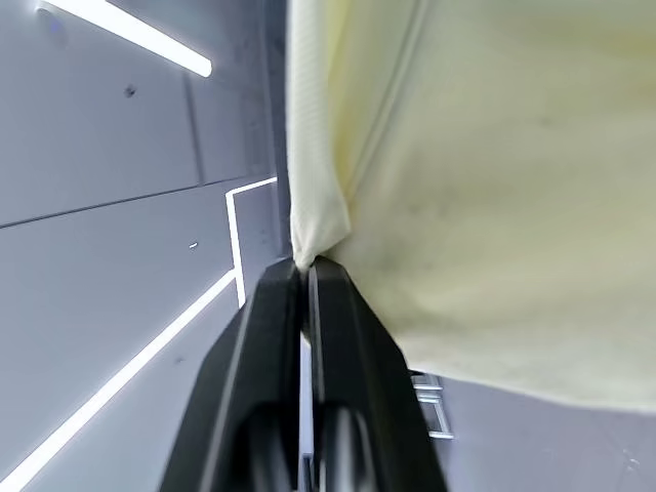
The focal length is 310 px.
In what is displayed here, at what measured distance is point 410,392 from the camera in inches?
2.30

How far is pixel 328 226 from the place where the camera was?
0.266 ft

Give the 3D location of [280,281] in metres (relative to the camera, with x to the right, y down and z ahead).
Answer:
(-0.012, 0.005, 0.074)

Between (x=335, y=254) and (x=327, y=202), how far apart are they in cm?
1.6

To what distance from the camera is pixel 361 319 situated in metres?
0.066

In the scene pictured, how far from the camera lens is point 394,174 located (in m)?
0.089

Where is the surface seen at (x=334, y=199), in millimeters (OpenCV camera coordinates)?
(1, -16, 81)

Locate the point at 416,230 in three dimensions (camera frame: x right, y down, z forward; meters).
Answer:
(0.026, -0.009, 0.093)

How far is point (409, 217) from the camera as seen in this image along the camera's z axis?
92 mm

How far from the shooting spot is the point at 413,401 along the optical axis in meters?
0.057

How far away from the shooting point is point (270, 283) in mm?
74

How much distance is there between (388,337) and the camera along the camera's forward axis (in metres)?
0.066

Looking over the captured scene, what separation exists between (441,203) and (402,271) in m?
0.023

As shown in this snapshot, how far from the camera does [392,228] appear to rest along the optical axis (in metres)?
0.091
